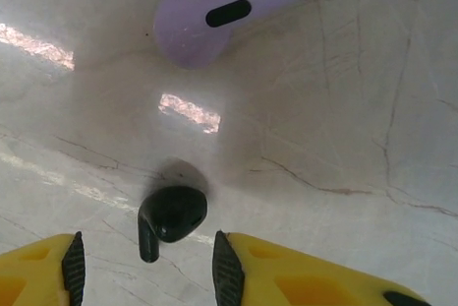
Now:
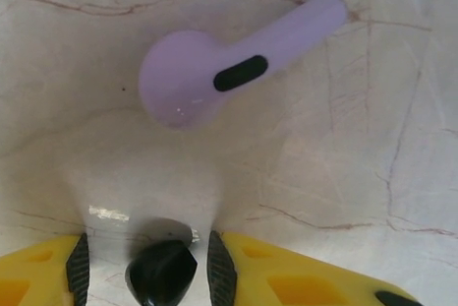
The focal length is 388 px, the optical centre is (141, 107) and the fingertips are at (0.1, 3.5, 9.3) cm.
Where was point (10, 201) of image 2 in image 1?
[52, 127]
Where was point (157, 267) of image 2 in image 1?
[169, 207]
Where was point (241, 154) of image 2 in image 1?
[244, 104]
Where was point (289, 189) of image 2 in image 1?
[289, 145]
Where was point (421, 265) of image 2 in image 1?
[425, 246]
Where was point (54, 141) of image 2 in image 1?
[89, 75]
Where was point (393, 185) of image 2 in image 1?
[390, 153]
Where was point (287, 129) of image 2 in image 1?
[285, 84]
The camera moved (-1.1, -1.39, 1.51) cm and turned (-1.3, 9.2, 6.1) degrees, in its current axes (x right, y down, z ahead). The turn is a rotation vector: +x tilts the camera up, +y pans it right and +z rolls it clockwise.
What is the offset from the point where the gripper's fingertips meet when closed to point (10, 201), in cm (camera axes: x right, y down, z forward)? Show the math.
Same point in image 1: (52, 127)
Lens distortion: small
Corrected for the turn = (52, 127) rotated by (1.3, -9.2, -6.1) degrees = (-14, 132)
Parallax in y = 132 − 201 = -69 px
Pixels from centre = 132 − 107 = 25 px
Depth = (focal length × move down − pixels from centre × move ahead) / parallax = (388 × (-1.39) − 25 × 1.51) / (-69) = (-539.32 − 37.75) / (-69) = -577.07 / (-69) = 8.4 cm
Right of the camera = (x − centre x) × depth / focal length = (10 − 141) × 8.4 / 388 = -2.8 cm
Down from the camera = (y − centre y) × depth / focal length = (201 − 107) × 8.4 / 388 = 2.0 cm
From the fingertips = (right, down, depth) − fingertips = (-2.8, 2.0, 8.4) − (0.1, 3.5, 9.3) = (-2.9, -1.5, -0.9) cm
Between the fingers? maybe
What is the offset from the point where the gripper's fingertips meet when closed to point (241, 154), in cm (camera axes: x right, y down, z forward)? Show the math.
Same point in image 1: (244, 104)
Lens distortion: small
Corrected for the turn = (244, 104) rotated by (1.3, -9.2, -6.1) degrees = (178, 88)
Parallax in y = 88 − 154 = -66 px
Pixels from centre = 88 − 107 = -19 px
Depth = (focal length × move down − pixels from centre × move ahead) / parallax = (388 × (-1.39) − (-19) × 1.51) / (-66) = (-539.32 − (-28.69)) / (-66) = -510.63 / (-66) = 7.7 cm
Right of the camera = (x − centre x) × depth / focal length = (241 − 141) × 7.7 / 388 = 2.0 cm
Down from the camera = (y − centre y) × depth / focal length = (154 − 107) × 7.7 / 388 = 0.9 cm
From the fingertips = (right, down, depth) − fingertips = (2.0, 0.9, 7.7) − (0.1, 3.5, 9.3) = (1.9, -2.6, -1.6) cm
Between the fingers? no
